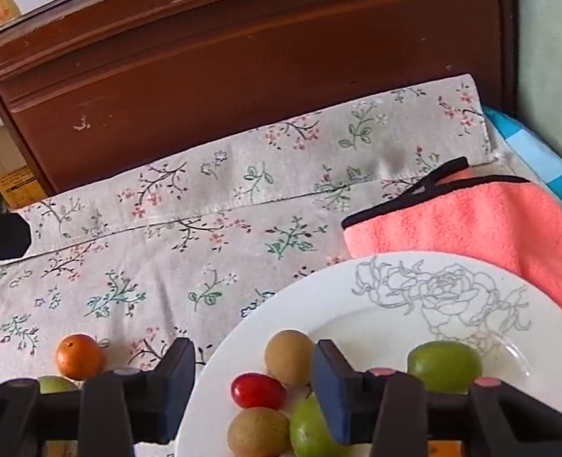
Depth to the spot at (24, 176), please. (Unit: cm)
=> 56.4
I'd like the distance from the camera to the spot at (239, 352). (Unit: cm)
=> 25.6
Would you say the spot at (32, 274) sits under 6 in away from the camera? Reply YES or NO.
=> NO.
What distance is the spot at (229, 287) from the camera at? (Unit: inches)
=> 12.4
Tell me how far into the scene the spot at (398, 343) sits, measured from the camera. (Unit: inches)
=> 9.5
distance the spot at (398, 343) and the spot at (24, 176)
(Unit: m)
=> 0.521
